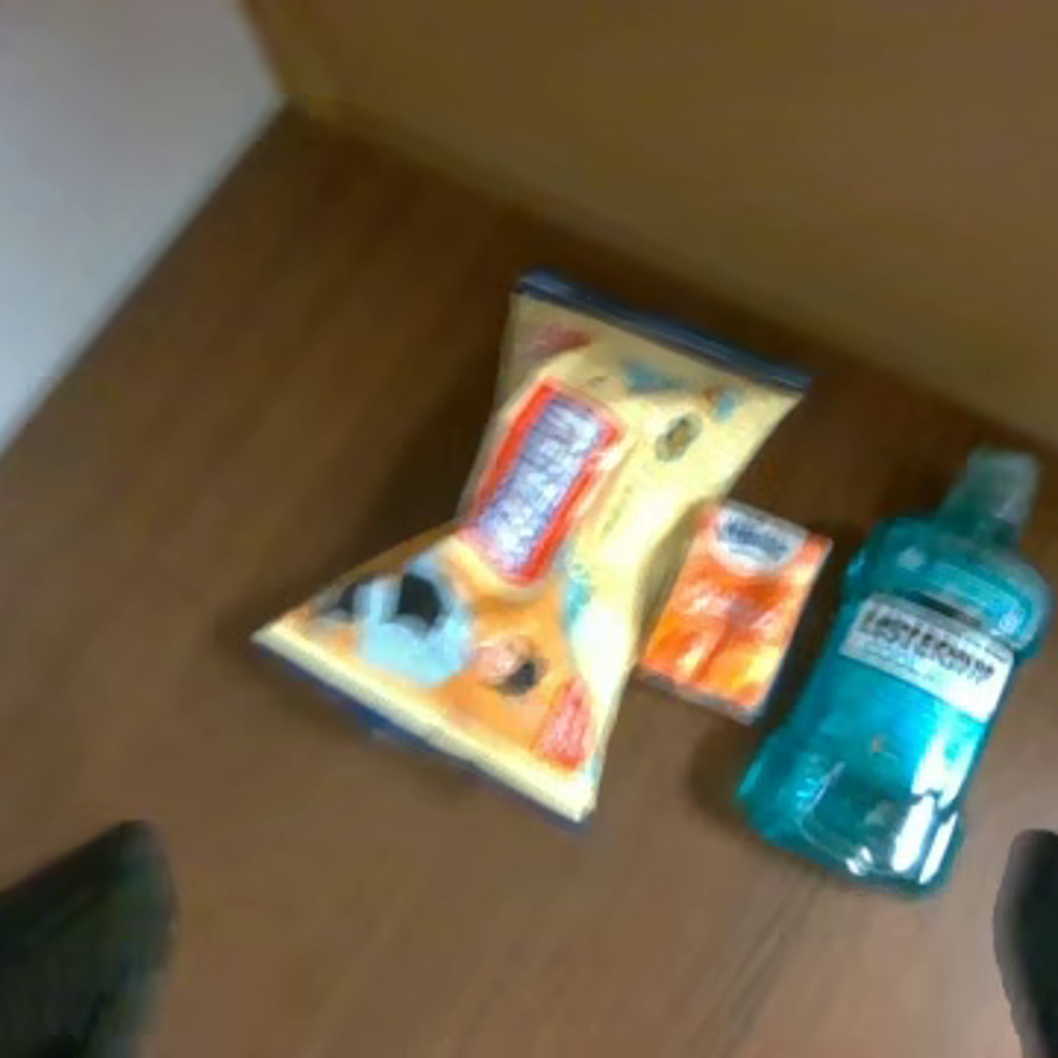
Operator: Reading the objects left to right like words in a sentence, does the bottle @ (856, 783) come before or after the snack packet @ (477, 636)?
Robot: After
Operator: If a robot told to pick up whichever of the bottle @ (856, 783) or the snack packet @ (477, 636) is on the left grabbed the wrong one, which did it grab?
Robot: The bottle
